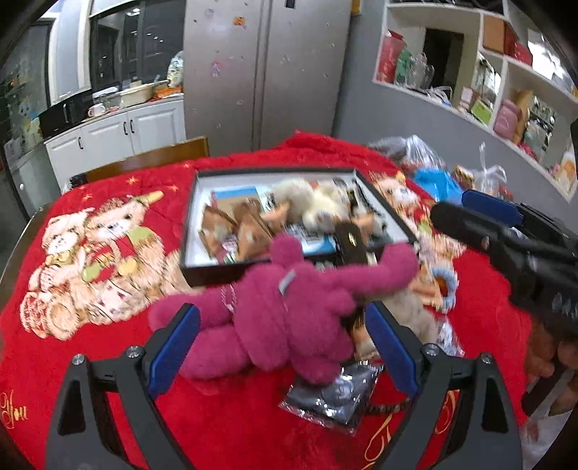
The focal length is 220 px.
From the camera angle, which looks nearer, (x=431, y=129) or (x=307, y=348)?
(x=307, y=348)

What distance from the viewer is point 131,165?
0.501 meters

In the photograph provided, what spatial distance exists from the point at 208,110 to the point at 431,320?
1.268 meters

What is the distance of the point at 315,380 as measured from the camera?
0.529 feet

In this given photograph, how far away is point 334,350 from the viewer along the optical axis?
0.525 ft

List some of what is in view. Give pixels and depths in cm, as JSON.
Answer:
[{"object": "black-rimmed tray", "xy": [188, 231], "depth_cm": 26.9}, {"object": "white plush", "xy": [318, 206], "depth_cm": 29.4}, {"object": "silver packet", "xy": [332, 397], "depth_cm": 16.1}, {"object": "magenta plush", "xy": [285, 318], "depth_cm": 16.0}]

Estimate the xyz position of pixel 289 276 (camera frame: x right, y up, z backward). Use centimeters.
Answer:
(0.5, -2.7, -17.3)

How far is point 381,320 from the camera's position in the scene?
0.093 m

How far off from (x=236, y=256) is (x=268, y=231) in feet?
0.163

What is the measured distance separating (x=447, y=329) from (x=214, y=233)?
0.326 metres

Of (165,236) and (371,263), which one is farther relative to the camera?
(165,236)

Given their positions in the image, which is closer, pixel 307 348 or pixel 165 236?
pixel 307 348

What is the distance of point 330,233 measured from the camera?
30.4 centimetres

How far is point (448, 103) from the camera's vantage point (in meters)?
0.560

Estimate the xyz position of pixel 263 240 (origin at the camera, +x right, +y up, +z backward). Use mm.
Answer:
(-24, 1, -262)

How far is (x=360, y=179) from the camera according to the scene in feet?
1.347

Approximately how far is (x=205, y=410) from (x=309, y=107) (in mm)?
1395

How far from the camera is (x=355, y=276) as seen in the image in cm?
17.0
